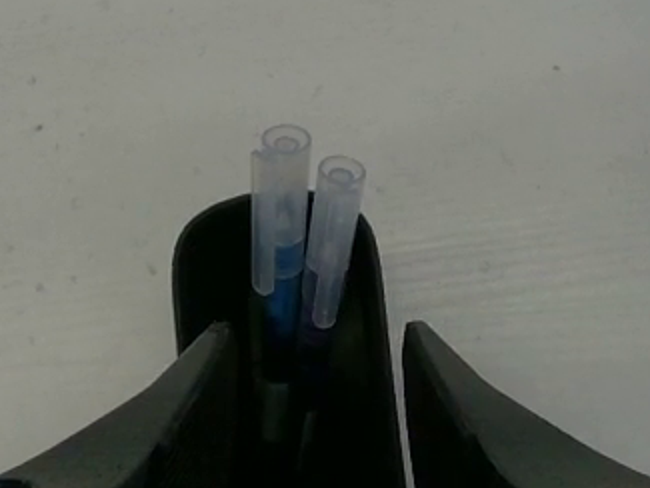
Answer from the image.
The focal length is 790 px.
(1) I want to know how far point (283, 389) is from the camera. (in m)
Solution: I'd estimate 0.209 metres.
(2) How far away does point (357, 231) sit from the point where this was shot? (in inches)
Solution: That's 7.7 inches.
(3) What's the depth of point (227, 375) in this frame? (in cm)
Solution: Close to 13.2 centimetres.
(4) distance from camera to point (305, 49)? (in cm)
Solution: That's 30.7 centimetres.
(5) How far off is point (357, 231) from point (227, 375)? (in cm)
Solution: Around 7.2 centimetres.
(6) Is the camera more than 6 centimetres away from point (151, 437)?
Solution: Yes.
